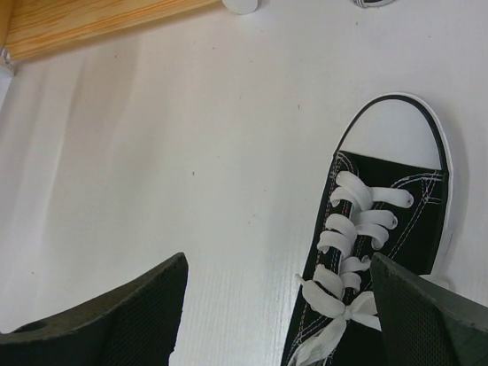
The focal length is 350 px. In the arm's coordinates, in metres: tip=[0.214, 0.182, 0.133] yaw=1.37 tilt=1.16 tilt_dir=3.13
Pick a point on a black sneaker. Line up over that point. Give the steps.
Black sneaker: pixel (386, 195)
Spot straight below the gripper: (313, 270)
Error right in the image ≈ 0.040 m
Error up in the image ≈ 0.046 m
Image right, in the arm's axes = (cos(yaw), sin(yaw)) = (cos(1.37), sin(1.37)) = (0.199, 0.980)
Image up, in the arm's axes = (-sin(yaw), cos(yaw)) = (-0.980, 0.199)
Move = error right × image right + error up × image up = 0.040 × (0.199, 0.980) + 0.046 × (-0.980, 0.199) = (-0.037, 0.048) m
New position = tip + move = (0.214, 0.182) + (-0.037, 0.048) = (0.177, 0.230) m
Distance to move = √((-0.037)² + 0.048²) = 0.061 m
Lined up before the move (within 0.02 m)? 0.061 ≥ 0.02, so no
